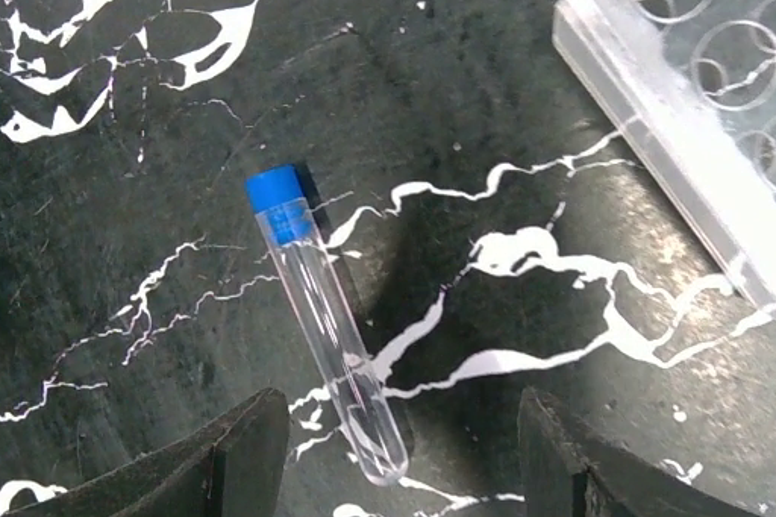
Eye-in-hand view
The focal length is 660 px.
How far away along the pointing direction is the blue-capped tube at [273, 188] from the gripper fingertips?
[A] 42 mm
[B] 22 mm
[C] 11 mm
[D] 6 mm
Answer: A
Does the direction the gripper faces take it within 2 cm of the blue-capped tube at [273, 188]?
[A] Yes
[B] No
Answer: B
